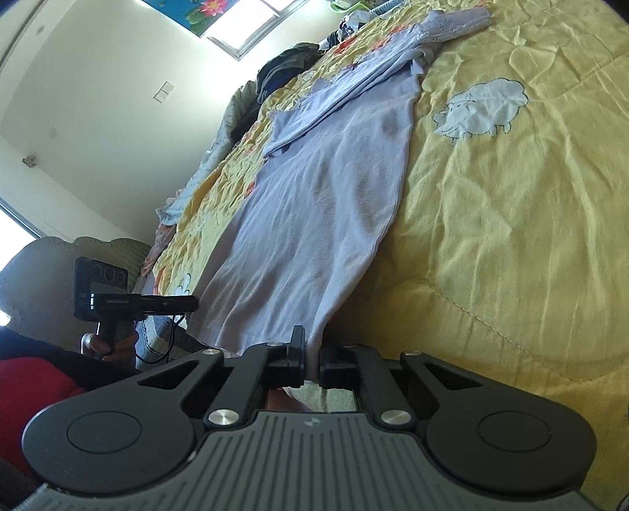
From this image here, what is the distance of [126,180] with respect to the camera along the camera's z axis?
208.2 centimetres

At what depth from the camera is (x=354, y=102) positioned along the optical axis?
32.1 centimetres

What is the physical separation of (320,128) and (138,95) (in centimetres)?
235.1

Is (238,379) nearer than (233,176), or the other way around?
(238,379)

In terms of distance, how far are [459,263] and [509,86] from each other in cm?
13.7

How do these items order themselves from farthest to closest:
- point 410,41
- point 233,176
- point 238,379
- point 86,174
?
point 86,174
point 233,176
point 410,41
point 238,379

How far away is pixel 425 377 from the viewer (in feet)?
0.233

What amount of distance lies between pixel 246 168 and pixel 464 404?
60.9 centimetres

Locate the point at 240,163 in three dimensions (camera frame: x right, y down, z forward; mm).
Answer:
(-170, -240, 666)

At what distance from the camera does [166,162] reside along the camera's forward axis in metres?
2.143

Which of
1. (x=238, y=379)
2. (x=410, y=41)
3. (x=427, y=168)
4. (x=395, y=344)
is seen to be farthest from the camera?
(x=410, y=41)

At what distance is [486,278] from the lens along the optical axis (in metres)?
0.104

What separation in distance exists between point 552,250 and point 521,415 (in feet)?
0.229

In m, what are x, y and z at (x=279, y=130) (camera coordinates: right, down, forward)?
(-0.058, -0.244, 0.502)

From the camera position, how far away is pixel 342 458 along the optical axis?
45 millimetres

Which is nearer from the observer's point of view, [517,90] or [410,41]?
[517,90]

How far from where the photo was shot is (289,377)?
0.306 feet

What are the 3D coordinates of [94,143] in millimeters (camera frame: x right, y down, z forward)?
(-1841, -1013, 1836)

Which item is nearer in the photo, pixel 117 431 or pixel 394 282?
pixel 117 431

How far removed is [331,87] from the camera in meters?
0.424

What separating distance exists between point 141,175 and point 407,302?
8.485ft

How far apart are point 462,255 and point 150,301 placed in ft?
1.106

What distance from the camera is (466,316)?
104mm
